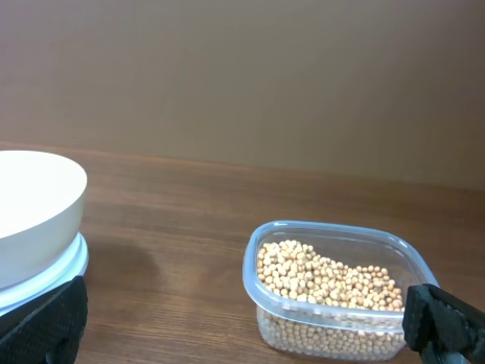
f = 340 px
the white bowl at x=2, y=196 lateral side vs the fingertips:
left
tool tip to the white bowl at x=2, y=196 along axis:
240 mm
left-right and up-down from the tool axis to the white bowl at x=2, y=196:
left: 265 mm and down: 96 mm
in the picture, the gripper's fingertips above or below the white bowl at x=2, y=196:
below
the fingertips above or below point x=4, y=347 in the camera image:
above
